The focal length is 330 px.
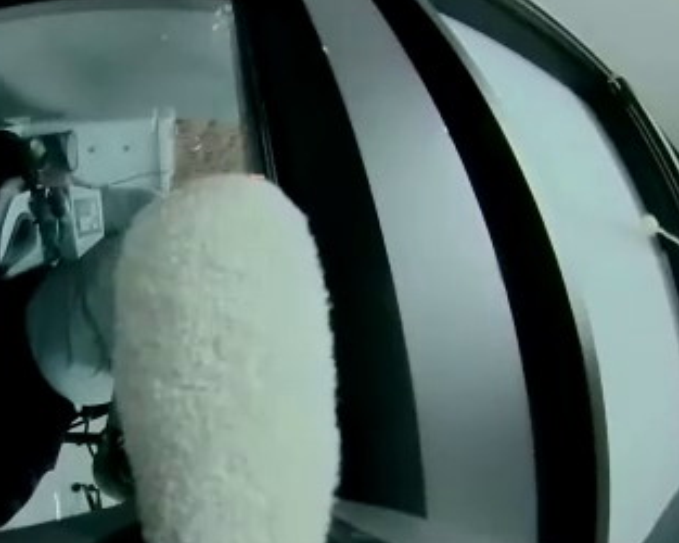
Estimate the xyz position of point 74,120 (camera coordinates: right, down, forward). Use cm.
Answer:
(-42.9, -28.1, 43.1)

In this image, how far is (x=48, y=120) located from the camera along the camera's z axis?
1.338ft

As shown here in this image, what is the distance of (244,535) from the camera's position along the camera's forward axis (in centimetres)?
4.8

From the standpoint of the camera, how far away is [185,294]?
0.171 ft

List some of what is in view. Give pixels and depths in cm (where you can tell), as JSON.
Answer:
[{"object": "glass", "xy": [96, 96]}, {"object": "fluffy cloth", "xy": [218, 402], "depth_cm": 5.1}]

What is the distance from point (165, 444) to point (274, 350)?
27 millimetres

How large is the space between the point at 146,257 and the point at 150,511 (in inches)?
1.98

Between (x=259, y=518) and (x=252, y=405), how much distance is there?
0.023 metres

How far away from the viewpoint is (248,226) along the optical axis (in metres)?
0.059

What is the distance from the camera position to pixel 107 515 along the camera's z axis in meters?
0.053

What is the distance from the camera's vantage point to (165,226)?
0.177ft

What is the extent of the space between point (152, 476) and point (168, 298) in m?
0.034

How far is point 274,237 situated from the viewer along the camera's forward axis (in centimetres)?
6.1

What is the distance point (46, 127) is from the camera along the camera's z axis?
417 mm

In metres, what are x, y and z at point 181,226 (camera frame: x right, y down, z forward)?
(-0.028, -0.009, 0.054)
